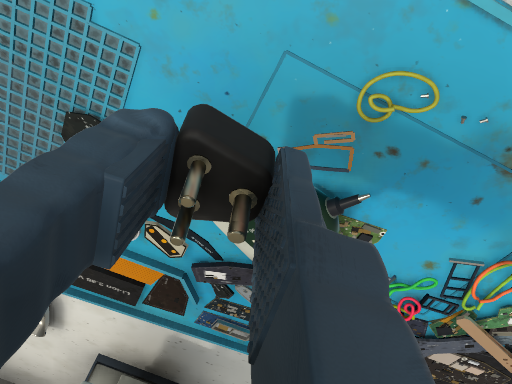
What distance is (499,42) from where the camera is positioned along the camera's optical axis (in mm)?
162

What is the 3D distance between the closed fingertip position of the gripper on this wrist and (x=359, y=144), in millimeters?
79

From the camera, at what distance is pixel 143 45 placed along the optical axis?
0.188 m

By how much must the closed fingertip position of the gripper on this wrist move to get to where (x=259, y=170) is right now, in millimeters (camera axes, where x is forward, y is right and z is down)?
(-20, -2, -4)

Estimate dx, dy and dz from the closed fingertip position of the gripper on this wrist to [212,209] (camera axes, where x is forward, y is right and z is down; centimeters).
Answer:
(-0.8, -1.9, 0.9)

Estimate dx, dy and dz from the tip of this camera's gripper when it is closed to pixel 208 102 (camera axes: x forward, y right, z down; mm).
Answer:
(57, -28, -43)

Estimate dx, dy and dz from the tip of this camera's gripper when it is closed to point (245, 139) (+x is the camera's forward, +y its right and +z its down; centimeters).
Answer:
(-1.5, -0.7, -1.4)

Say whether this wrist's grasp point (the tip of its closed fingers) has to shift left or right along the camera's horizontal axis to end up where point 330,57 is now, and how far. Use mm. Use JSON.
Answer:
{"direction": "right", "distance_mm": 30}

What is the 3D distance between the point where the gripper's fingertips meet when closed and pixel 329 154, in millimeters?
75

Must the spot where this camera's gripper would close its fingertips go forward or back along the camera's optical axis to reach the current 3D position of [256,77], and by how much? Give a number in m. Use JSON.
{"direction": "forward", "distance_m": 0.044}

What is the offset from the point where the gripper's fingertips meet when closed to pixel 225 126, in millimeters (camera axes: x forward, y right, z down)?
(-17, -13, -18)

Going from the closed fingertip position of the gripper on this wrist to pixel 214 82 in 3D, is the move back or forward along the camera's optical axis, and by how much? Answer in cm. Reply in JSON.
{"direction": "forward", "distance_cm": 5.0}

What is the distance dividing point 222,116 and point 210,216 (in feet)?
0.116

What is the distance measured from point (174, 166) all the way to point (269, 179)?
31mm

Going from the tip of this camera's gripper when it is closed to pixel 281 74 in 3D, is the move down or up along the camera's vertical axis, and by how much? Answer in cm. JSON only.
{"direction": "up", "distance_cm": 5.2}

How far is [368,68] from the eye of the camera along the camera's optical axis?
17.7 centimetres

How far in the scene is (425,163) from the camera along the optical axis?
7.97 inches

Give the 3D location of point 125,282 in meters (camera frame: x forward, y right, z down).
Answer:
(0.308, -0.102, 0.071)

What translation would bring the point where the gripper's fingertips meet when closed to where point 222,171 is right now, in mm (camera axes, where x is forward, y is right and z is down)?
(-19, -14, -3)

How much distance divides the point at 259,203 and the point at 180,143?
0.033 meters
